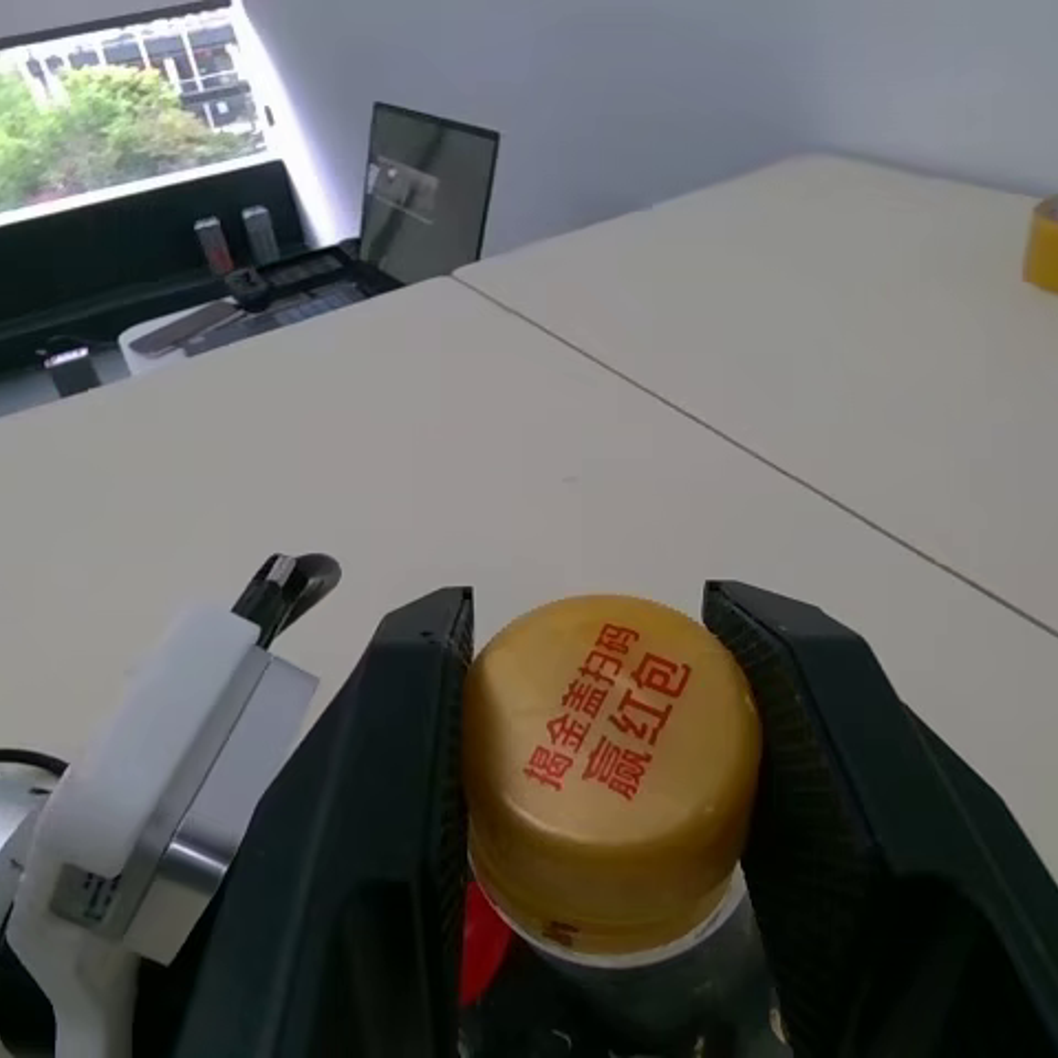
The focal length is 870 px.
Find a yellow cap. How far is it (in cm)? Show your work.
Location: (611, 739)
Endpoints: (611, 596), (611, 953)
Span in pixels = 953 - 596 = 357 px
True span ≈ 3.3 cm
Distance = focal length * true span / span in pixels = 870 * 3.3 / 357 = 8.0 cm
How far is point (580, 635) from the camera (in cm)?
8.5
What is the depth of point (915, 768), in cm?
6.5
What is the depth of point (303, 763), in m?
0.068
